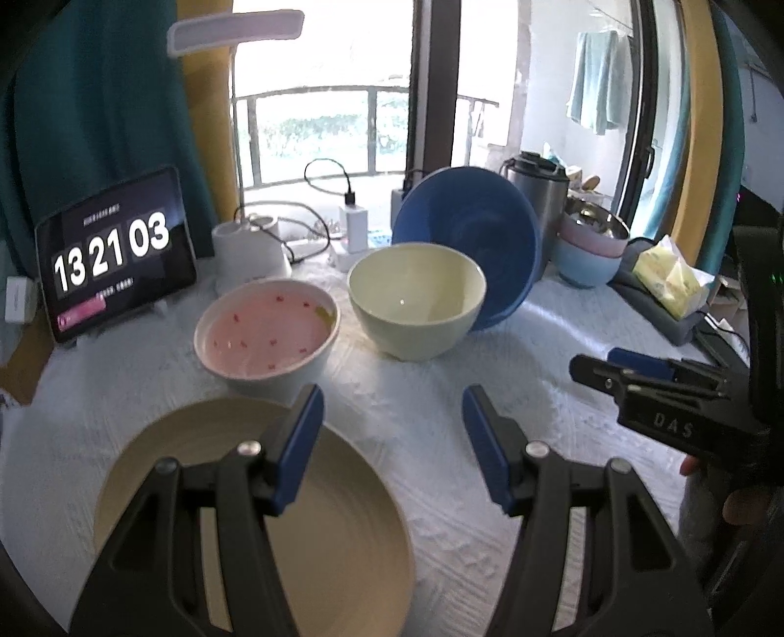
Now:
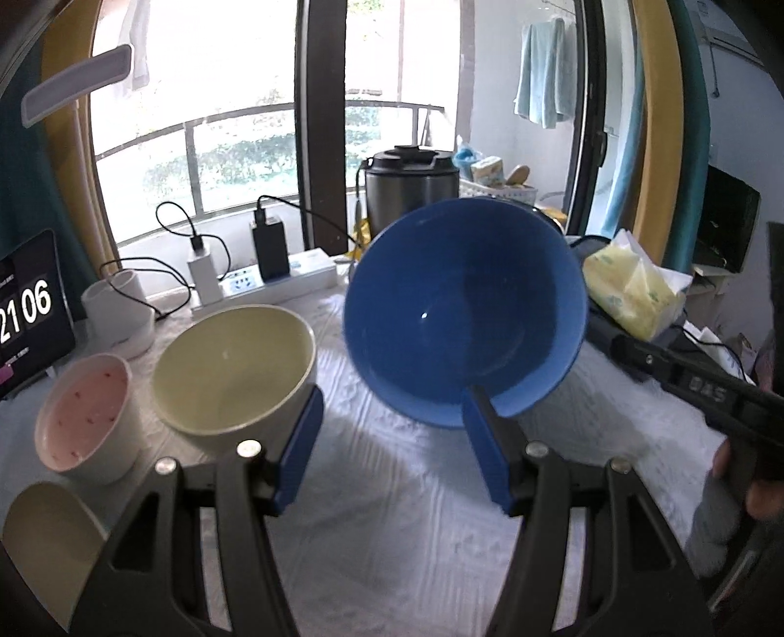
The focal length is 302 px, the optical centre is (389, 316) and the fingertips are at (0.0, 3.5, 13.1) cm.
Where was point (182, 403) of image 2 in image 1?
[374, 301]
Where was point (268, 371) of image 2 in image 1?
[438, 294]
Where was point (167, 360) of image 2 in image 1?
[357, 273]
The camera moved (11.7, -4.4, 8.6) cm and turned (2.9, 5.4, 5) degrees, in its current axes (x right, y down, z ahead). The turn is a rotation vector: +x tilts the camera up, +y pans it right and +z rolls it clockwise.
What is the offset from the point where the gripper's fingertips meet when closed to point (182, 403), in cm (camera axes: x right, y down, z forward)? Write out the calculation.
Match in image 1: (374, 301)
Lens distortion: too large to triangulate
Depth by eye ≈ 16.8 cm
Right of the camera ≈ -14.5 cm
Down from the camera ≈ 6.1 cm
Offset = (right, down, depth) − fingertips = (-14.5, 6.1, 16.8) − (0.0, 3.5, 13.1) = (-14.5, 2.6, 3.7) cm
Would the fingertips close on that exact spot? no
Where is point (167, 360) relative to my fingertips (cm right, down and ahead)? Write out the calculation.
Match in image 1: (357, 273)
Lens distortion: too large to triangulate
Depth by eye ≈ 17.2 cm
Right of the camera ≈ -16.0 cm
Down from the camera ≈ 3.2 cm
Offset = (right, down, depth) − fingertips = (-16.0, 3.2, 17.2) − (0.0, 3.5, 13.1) = (-16.0, -0.3, 4.1) cm
Would the fingertips close on that exact spot? no
